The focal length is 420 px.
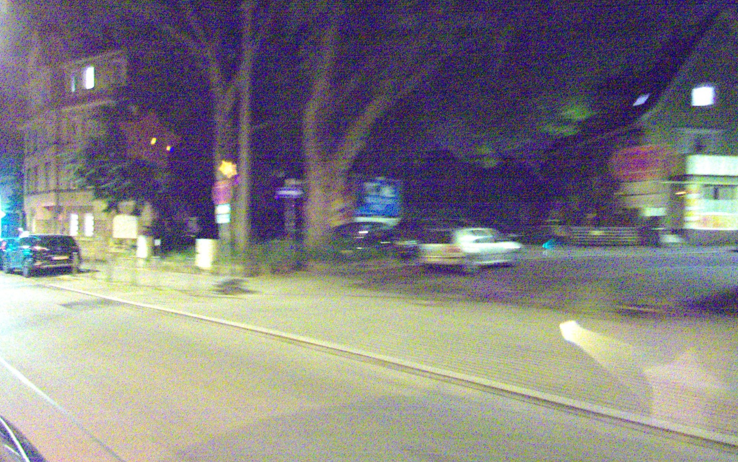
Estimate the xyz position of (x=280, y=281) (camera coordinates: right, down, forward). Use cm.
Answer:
(-269, 149, 1272)

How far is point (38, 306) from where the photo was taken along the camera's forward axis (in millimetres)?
9319

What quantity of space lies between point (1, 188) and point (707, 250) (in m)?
56.7

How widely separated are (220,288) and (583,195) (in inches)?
1073

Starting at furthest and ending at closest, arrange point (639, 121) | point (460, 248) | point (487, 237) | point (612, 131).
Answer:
point (612, 131)
point (639, 121)
point (487, 237)
point (460, 248)

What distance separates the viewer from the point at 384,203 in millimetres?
22910

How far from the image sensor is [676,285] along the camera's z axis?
1005cm

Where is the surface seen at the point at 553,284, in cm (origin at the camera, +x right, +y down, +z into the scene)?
(468, 133, 1106)

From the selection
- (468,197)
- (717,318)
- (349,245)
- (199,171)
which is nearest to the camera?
(717,318)

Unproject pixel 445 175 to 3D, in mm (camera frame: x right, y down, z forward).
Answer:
(7709, -5411, 43318)

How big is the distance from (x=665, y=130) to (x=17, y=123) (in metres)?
52.2

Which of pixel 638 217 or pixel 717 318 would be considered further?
pixel 638 217

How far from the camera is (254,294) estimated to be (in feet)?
34.1

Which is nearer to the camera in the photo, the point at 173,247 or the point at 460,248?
the point at 460,248

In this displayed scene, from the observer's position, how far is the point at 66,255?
54.6ft

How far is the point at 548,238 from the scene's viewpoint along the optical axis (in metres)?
25.2

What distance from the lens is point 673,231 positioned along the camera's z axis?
24.4 metres

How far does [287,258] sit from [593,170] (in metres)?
24.0

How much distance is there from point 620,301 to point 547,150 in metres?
29.8

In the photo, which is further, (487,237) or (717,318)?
(487,237)

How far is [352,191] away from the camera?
69.6 feet

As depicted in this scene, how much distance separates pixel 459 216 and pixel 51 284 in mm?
22787

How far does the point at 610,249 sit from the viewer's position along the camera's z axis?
893 inches
